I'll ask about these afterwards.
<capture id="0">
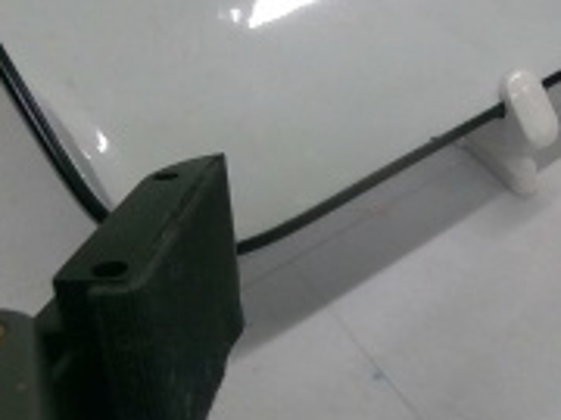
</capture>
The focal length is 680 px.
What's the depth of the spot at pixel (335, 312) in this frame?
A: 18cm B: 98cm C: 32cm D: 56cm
A
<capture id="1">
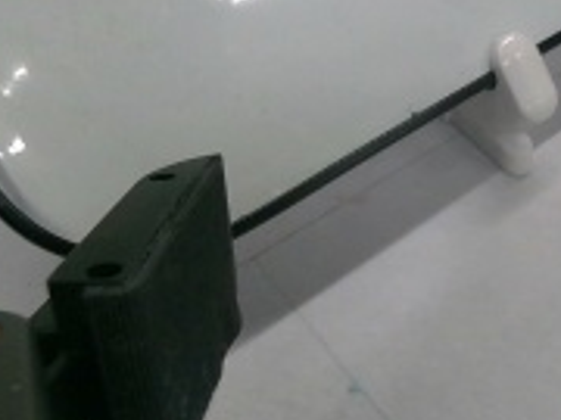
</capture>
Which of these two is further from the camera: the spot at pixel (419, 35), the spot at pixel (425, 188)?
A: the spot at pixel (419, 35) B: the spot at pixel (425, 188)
B
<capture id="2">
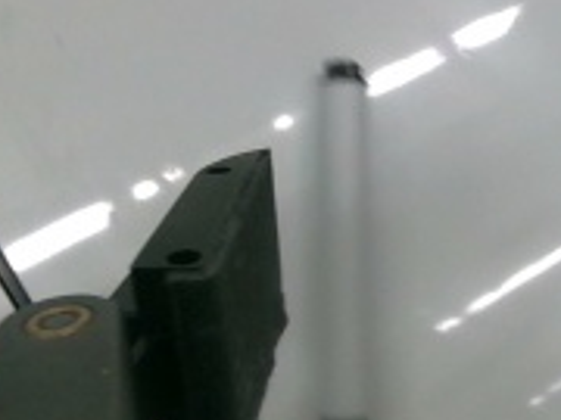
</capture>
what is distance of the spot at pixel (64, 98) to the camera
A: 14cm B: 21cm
A
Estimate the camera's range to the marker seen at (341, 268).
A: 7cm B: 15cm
B
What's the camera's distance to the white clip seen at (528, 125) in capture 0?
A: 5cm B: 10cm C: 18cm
C
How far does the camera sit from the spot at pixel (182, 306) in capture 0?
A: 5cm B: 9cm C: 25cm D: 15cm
B
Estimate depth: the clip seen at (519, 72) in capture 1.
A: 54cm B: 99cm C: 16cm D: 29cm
C
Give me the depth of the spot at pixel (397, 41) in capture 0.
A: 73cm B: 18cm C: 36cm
B
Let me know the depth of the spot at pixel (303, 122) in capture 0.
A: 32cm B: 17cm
B
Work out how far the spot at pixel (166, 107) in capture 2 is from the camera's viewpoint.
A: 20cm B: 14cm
B
